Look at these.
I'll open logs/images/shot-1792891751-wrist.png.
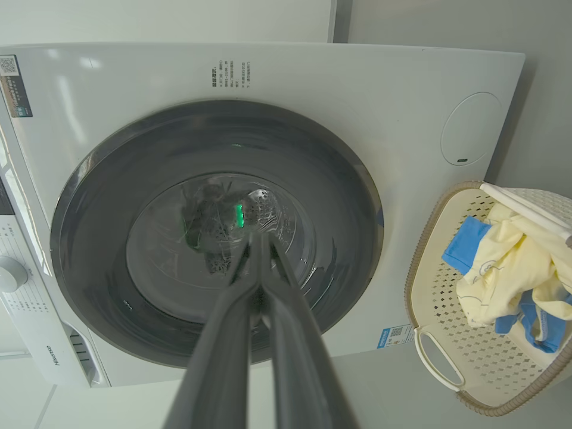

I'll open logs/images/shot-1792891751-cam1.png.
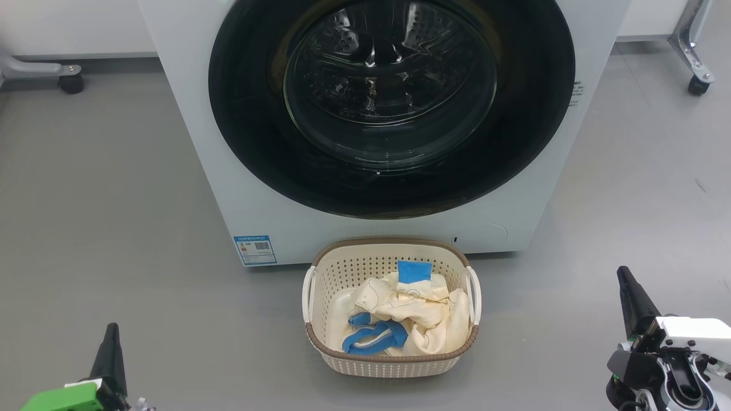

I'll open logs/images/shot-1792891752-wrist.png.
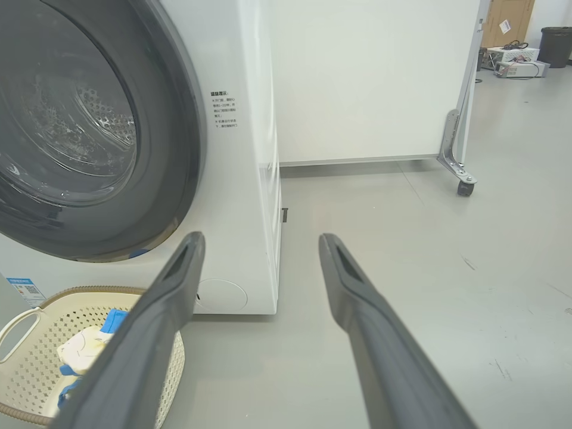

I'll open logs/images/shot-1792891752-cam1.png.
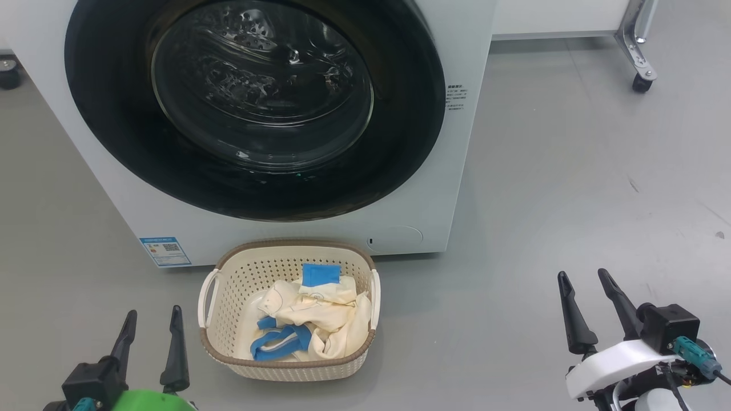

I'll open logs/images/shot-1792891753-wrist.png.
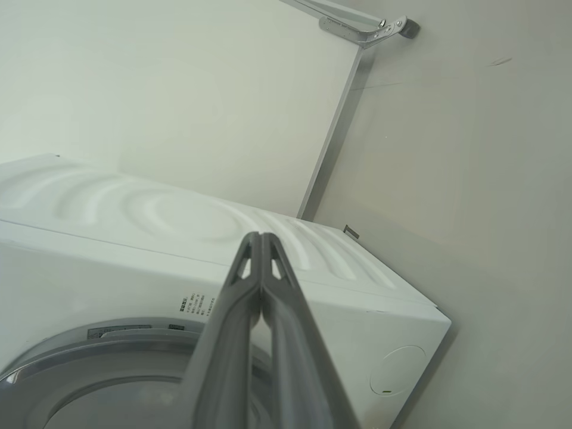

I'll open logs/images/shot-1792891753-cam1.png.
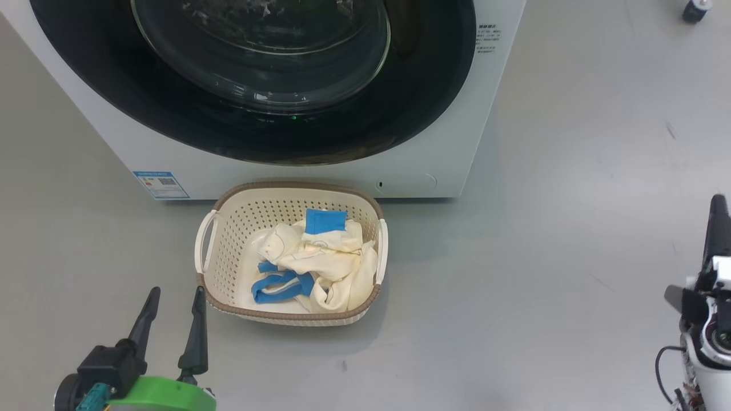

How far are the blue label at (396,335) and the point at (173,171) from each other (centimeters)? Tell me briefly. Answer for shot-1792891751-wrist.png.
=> The distance is about 53.5 centimeters.
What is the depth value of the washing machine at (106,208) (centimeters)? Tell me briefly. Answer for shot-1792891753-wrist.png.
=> I'd say 42.7 centimeters.
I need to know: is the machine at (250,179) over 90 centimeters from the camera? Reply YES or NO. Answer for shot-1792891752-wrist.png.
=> NO
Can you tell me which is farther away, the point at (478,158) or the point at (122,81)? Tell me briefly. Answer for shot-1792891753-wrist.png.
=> That would be the point at (122,81).
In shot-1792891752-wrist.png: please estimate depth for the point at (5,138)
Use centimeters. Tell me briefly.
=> I'd estimate 37.8 centimeters.
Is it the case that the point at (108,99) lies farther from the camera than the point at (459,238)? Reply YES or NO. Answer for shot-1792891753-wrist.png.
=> YES
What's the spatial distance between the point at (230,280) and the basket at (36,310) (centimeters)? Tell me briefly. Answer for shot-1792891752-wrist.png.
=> About 32.7 centimeters, straight-line.
